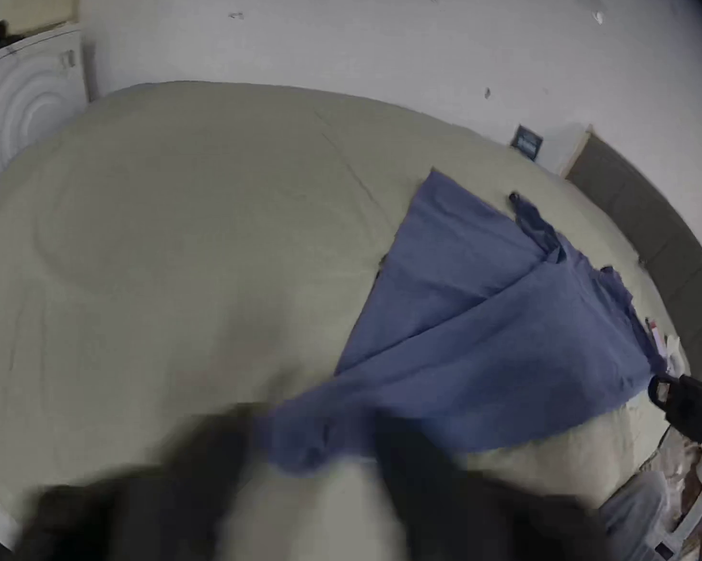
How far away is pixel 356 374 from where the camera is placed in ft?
0.579

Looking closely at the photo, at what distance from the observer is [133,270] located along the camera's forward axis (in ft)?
0.601

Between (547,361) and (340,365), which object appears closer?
(340,365)

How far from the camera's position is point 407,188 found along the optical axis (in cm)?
37.4

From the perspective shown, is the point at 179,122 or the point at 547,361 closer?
the point at 547,361

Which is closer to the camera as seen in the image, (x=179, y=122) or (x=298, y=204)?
(x=298, y=204)

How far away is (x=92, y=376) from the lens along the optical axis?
0.401 feet

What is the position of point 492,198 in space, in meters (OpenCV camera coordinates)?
(0.267, -0.155, 0.457)

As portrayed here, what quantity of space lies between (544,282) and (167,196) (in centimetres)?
47.4

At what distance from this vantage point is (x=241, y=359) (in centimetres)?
16.7

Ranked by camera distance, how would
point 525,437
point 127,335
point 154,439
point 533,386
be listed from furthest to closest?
point 533,386, point 525,437, point 127,335, point 154,439

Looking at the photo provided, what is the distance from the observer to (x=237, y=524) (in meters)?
0.102

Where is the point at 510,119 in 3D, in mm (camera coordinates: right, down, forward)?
(718, -703, 934)

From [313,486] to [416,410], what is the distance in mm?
85

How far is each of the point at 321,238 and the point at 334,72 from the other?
89.1 cm

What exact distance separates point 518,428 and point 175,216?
0.373 m

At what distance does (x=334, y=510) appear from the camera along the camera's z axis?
0.122 metres

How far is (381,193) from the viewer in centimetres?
34.4

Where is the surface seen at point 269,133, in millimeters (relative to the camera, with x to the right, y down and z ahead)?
(-130, -251, 402)

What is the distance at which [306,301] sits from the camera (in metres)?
0.211

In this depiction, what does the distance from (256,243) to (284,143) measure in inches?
9.26

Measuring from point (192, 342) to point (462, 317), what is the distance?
0.727ft

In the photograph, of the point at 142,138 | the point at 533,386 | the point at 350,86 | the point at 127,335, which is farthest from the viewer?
the point at 350,86
